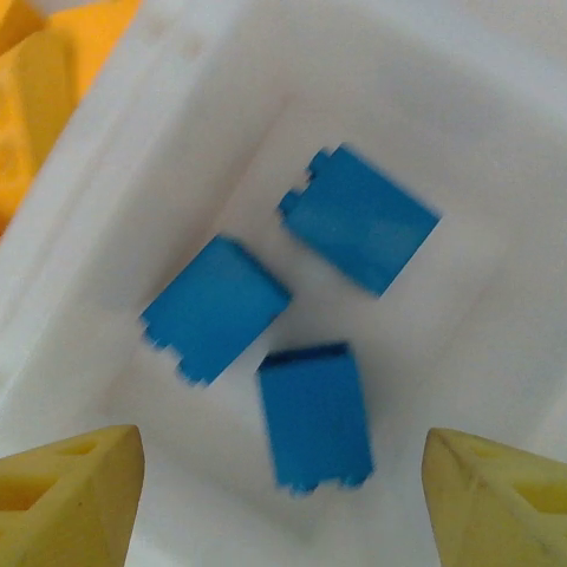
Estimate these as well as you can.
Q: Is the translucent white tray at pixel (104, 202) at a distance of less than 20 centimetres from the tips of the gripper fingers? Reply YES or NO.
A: YES.
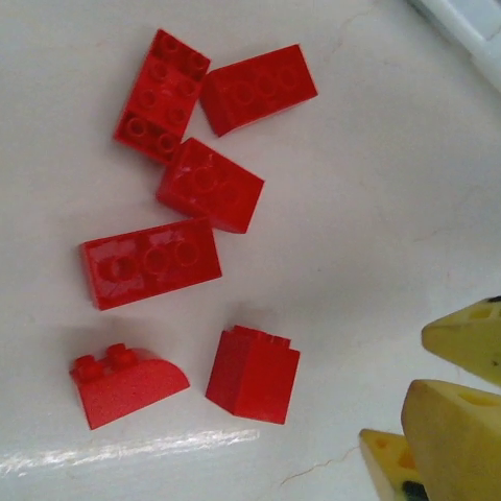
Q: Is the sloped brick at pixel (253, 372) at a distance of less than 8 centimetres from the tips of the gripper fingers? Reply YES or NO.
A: NO.
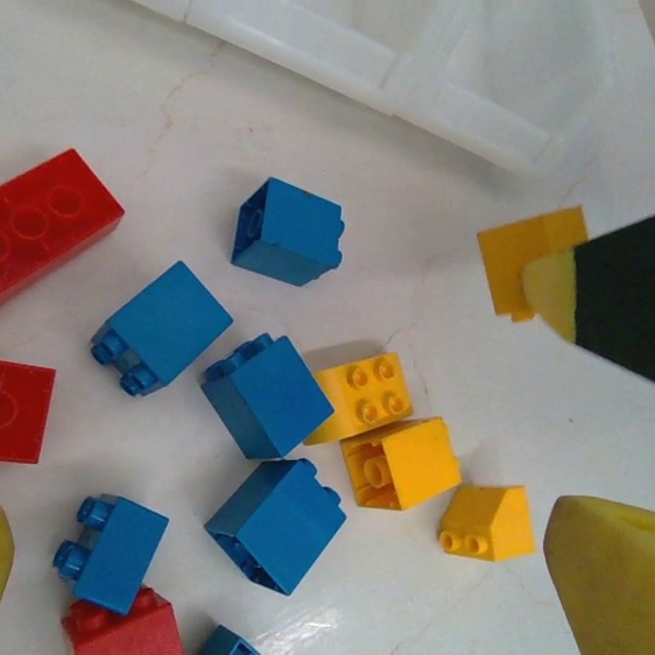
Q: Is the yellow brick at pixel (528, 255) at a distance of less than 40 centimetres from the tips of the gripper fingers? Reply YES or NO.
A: YES.
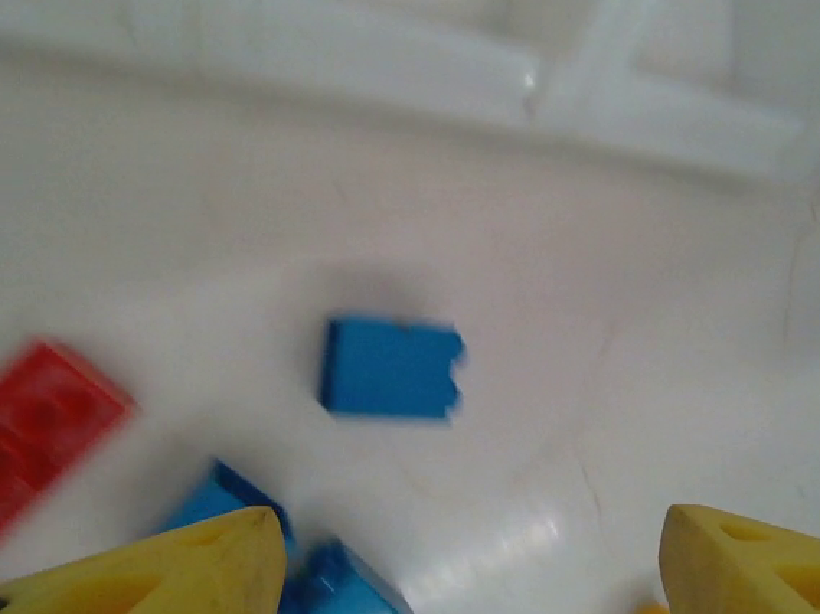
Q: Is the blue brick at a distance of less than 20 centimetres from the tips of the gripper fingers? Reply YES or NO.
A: YES.
